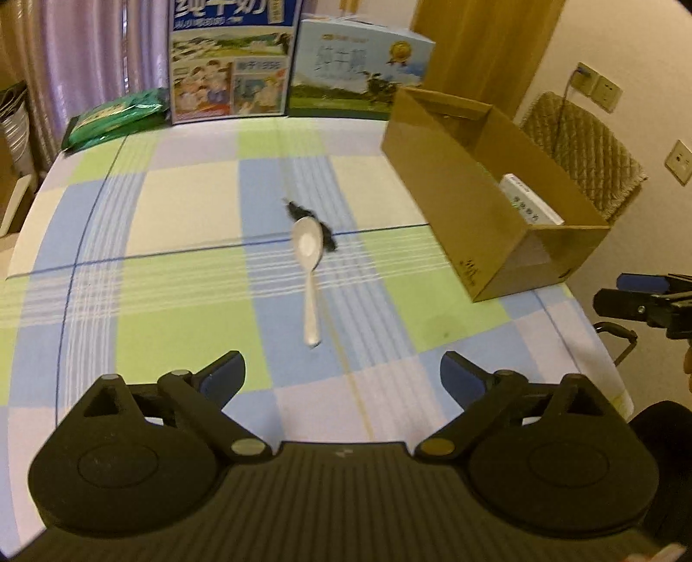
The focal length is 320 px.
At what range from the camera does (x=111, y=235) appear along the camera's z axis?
324 mm

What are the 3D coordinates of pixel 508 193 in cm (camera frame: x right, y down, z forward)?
(26.3, -13.3, 45.7)

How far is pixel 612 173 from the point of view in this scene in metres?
0.594

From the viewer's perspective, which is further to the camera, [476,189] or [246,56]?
[246,56]

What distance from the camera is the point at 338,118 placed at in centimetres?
60.1

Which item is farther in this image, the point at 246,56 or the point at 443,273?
the point at 246,56

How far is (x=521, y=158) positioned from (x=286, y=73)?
44.5 cm

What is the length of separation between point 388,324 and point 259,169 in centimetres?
29.6

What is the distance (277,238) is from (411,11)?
0.665 metres

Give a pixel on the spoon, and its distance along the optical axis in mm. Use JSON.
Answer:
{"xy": [310, 277], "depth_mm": 347}

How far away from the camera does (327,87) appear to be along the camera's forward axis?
0.538m

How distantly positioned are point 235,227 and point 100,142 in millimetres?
362

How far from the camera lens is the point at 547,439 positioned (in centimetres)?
5.3

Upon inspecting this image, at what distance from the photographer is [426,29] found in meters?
0.592

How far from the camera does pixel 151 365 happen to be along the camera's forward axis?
9.84 inches

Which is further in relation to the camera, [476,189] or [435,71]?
[435,71]

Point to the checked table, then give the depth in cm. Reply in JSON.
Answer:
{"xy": [181, 277], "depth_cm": 31.5}

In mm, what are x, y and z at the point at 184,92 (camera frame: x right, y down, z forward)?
(-278, -323, 448)

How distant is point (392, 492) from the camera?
0.047 meters
